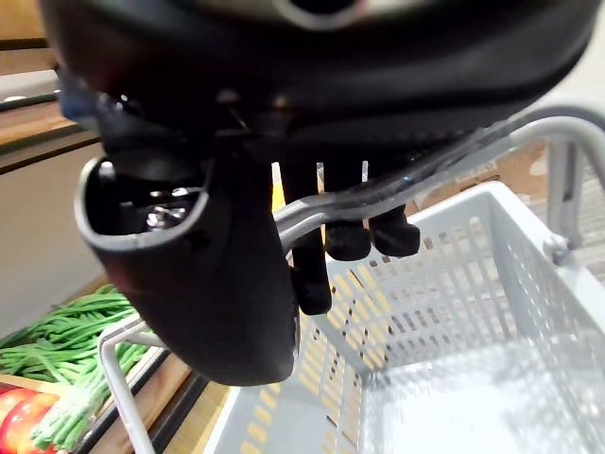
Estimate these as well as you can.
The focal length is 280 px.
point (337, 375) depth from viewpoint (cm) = 35
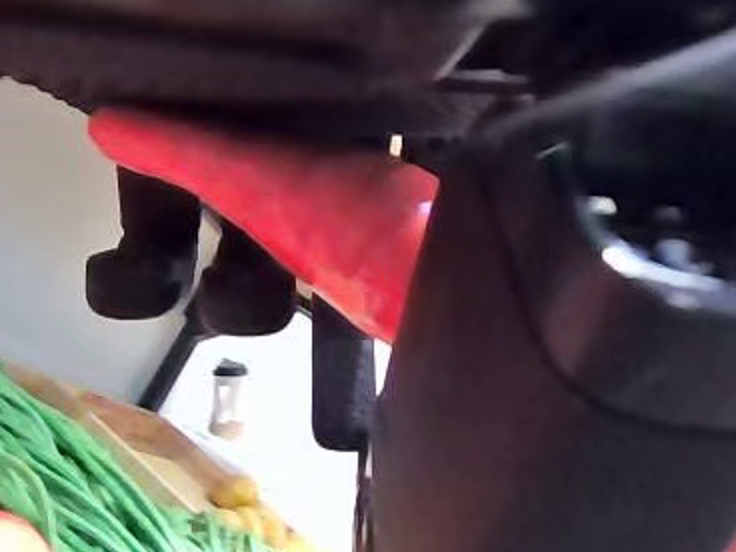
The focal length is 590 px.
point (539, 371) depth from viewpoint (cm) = 5
